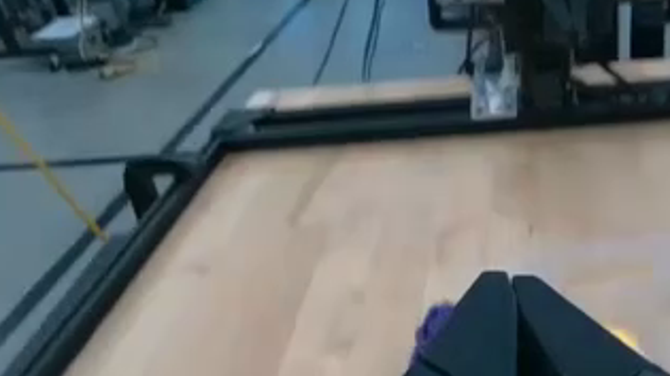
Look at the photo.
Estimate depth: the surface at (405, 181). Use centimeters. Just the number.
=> 65.1
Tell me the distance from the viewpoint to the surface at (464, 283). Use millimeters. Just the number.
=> 504
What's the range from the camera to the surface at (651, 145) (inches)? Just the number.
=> 24.4
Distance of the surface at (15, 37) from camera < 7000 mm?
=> Yep.
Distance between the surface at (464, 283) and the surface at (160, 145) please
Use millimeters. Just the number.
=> 2473
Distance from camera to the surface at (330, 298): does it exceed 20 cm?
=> Yep.
